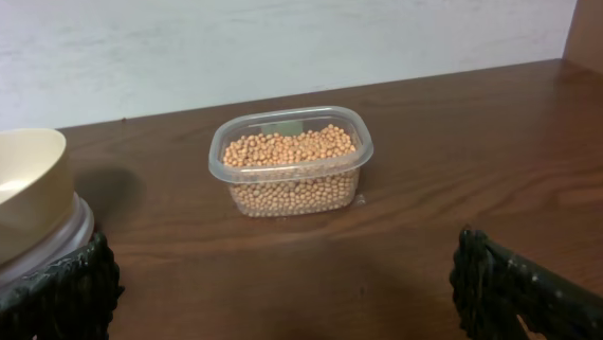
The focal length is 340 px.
(1) Is the bowl at (8, 180) to the gripper's left or to its right? Tell me briefly.
Solution: The bowl at (8, 180) lies to the gripper's left.
(2) What depth would a depth sensor at the camera report for the bowl at (8, 180)? No need to be exact. Tell me briefly.
Solution: The estimated depth of the bowl at (8, 180) from the camera is 37 cm.
